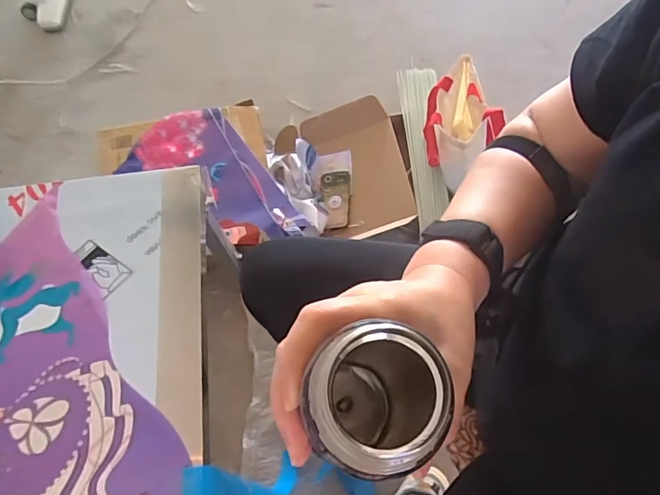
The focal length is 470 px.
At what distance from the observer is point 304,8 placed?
1504mm

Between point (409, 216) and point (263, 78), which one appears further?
point (263, 78)

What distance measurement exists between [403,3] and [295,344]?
5.081ft

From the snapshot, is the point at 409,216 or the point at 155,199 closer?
the point at 155,199

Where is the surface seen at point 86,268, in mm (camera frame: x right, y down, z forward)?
(-341, 30, 704)

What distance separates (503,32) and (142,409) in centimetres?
159.6

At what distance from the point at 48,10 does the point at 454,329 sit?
1.683 metres

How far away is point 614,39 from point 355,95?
127.6 centimetres

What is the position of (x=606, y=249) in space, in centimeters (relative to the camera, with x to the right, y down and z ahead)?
(15.4, 0.1, 25.1)

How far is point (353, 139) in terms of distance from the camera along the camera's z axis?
126.2 centimetres

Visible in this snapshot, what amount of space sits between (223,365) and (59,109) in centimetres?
86.1

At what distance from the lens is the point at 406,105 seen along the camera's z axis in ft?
4.005

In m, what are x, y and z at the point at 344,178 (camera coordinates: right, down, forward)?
(0.040, -0.177, 1.217)

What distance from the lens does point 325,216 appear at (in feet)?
3.811

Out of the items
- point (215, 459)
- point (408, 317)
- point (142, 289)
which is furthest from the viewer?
point (215, 459)

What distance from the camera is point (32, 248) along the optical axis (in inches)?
28.48

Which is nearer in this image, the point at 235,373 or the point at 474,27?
the point at 235,373

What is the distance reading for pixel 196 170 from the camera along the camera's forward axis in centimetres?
77.0

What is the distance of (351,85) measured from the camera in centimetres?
149.3

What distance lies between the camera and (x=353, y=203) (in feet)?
3.918

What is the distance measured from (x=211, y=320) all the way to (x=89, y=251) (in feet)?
1.286

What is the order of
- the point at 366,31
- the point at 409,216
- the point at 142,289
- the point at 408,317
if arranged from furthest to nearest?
the point at 366,31 → the point at 409,216 → the point at 142,289 → the point at 408,317

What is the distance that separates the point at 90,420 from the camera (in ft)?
2.017
